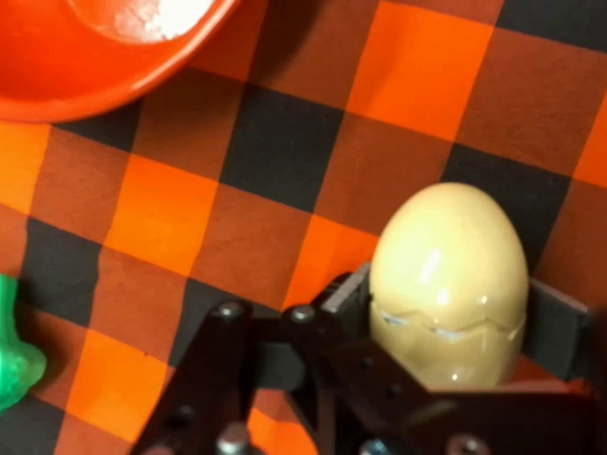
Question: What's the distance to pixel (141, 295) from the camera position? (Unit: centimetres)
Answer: 21 cm

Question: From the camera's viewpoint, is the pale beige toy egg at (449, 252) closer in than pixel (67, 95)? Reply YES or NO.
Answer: YES

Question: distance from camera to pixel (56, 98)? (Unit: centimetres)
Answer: 16 cm

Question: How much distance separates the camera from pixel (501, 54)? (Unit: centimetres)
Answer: 16 cm

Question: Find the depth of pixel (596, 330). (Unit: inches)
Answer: 5 in

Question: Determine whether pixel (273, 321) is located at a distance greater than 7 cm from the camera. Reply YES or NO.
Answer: YES

